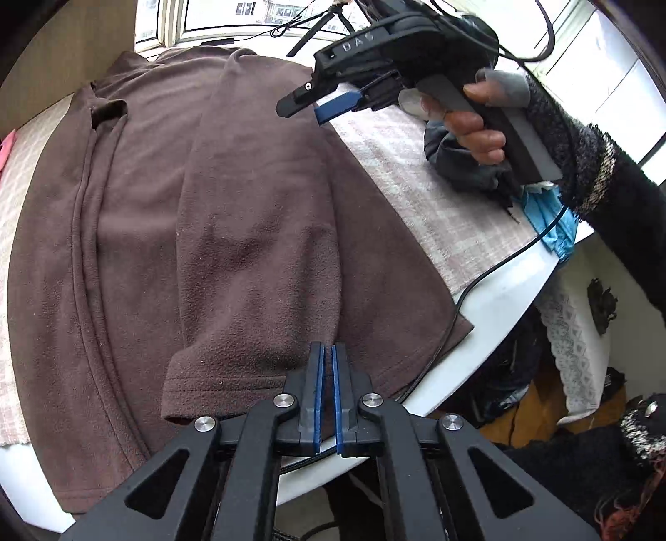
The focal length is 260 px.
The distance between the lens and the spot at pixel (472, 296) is 23 centimetres.
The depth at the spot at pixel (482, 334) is 21 centimetres.
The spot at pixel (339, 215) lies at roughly 21 centimetres from the camera.
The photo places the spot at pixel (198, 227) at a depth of 16 centimetres.
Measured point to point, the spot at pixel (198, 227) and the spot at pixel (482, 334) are 26 centimetres apart.
